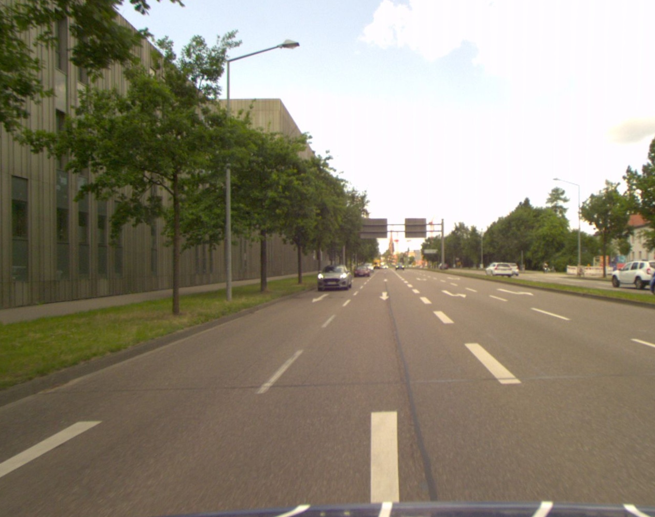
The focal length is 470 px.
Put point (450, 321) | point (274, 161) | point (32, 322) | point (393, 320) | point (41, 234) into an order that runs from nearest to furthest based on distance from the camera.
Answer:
point (450, 321) < point (393, 320) < point (32, 322) < point (41, 234) < point (274, 161)

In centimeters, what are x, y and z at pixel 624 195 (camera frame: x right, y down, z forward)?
(2270, -483, 3332)

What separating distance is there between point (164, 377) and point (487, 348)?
5.50 metres

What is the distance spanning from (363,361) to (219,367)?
2.42 m

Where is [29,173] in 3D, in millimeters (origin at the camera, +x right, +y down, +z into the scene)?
(-10446, -3001, 18591)

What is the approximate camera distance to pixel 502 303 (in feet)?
53.7

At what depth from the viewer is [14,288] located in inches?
700

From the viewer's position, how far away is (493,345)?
8569mm

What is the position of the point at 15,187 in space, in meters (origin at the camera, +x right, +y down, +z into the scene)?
(-10.56, -2.42, 17.99)

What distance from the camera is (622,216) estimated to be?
37.8 m

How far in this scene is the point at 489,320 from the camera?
39.8 ft

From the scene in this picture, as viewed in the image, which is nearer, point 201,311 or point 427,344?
point 427,344

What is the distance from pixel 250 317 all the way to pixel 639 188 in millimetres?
29005

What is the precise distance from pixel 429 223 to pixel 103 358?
63.8 metres

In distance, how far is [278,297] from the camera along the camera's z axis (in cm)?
2170

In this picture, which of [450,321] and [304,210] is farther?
[304,210]

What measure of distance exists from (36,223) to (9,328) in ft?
24.0

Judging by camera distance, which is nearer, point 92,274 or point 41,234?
point 41,234

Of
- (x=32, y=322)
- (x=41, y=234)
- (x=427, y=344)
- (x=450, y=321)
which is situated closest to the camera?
(x=427, y=344)

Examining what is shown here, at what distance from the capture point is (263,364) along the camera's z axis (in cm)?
818

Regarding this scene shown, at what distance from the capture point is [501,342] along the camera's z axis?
883 cm

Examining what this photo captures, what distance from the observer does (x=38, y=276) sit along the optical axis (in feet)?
62.0

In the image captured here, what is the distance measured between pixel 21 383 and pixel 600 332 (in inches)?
403
